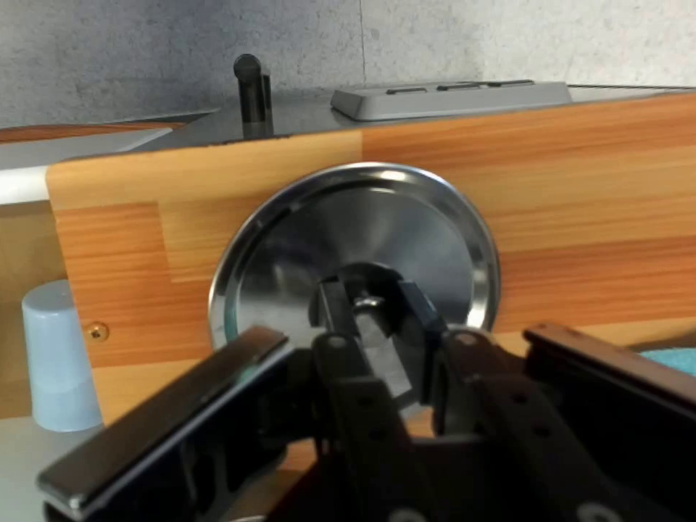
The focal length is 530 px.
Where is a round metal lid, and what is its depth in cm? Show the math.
Position in the image: (365, 212)
Endpoints: (218, 265), (492, 239)
Span in the image = sqrt((492 - 218)^2 + (265 - 239)^2) = 275 px
Actual span ≈ 9.0 cm
Depth = focal length * actual span / span in the image = 530 * 9.0 / 275 = 17.3 cm
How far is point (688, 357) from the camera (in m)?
0.17
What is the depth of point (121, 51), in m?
0.71
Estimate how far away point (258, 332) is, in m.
0.13
